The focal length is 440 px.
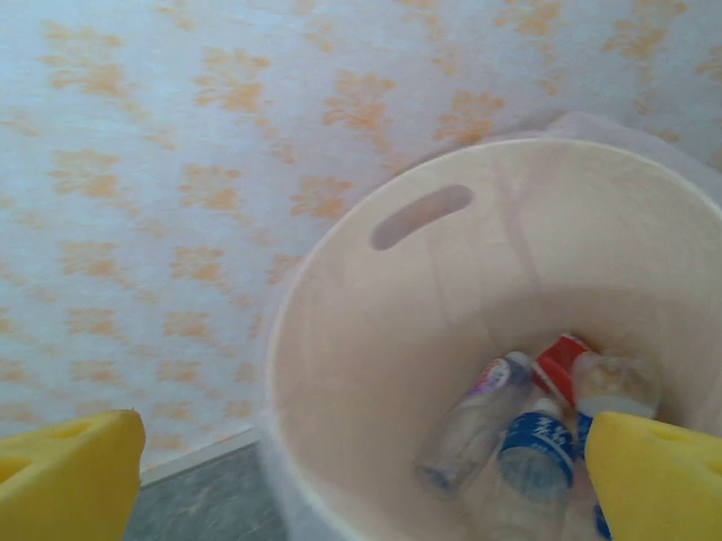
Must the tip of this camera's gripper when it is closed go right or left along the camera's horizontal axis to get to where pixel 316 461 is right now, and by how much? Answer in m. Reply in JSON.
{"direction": "left", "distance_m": 0.029}

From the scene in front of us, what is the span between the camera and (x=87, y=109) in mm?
312

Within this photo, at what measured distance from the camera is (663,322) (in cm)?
32.0

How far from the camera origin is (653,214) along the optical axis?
258 mm

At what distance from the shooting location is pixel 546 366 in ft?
1.43

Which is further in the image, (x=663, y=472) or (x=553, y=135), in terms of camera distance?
(x=553, y=135)

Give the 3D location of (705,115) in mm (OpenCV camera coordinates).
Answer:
(307, -137, 394)

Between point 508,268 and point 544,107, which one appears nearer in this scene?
point 544,107

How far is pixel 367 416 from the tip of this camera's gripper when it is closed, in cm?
28.5

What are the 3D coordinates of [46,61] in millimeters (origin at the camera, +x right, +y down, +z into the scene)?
(-209, -135, 287)

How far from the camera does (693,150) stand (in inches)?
16.57

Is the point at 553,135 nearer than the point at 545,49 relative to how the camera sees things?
Yes

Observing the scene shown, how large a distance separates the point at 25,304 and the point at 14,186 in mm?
147

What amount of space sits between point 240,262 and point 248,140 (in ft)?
0.44

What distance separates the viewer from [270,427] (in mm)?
253

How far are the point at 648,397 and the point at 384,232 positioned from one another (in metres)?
0.25

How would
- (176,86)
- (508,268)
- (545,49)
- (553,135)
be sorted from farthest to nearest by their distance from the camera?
(508,268) > (545,49) > (176,86) > (553,135)

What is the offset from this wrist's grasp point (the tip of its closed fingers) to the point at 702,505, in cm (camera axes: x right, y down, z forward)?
(4.8, -0.1, -3.0)

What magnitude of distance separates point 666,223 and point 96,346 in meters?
0.55

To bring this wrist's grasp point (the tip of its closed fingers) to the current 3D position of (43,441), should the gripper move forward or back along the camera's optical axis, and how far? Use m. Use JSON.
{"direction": "back", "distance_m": 0.018}

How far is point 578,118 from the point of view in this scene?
0.907 ft

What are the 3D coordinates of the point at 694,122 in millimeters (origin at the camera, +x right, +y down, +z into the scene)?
(300, -132, 399)

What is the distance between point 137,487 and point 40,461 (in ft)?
0.09

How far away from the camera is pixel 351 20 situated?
29.8 centimetres

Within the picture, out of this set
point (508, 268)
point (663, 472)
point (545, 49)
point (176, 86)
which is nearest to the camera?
point (663, 472)

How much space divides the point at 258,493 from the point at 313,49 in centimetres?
53.7

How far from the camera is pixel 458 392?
47.7 centimetres
